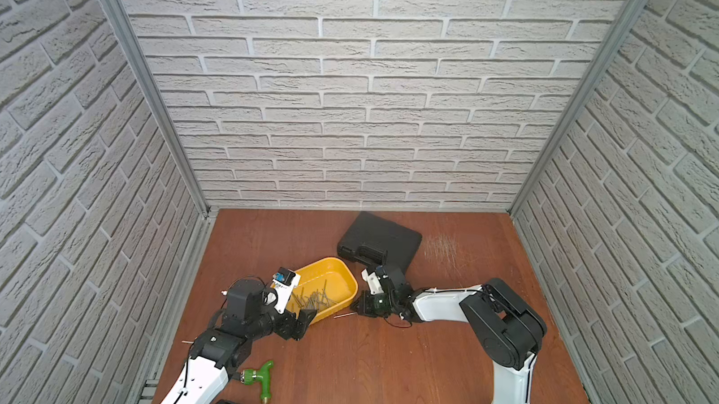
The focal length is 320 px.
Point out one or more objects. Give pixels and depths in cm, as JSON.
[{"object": "black plastic tool case", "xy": [372, 240], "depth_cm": 108.6}]
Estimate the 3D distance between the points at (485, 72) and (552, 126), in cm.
30.6
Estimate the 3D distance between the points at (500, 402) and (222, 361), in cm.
52.7
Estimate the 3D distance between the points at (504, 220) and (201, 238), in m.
1.125
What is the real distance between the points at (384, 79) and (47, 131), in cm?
76.1
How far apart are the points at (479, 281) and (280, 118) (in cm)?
80.7
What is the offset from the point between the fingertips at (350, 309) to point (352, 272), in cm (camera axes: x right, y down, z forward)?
0.4, -10.8, 0.6
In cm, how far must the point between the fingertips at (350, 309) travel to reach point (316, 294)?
11.4
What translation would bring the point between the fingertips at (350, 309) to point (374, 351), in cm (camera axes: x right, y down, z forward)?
6.3, 10.3, -6.9
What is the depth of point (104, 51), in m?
0.738
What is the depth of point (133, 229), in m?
0.853
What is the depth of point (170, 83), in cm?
90.5
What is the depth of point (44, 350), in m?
0.598
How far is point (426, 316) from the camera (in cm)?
71.0
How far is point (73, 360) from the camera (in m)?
0.668
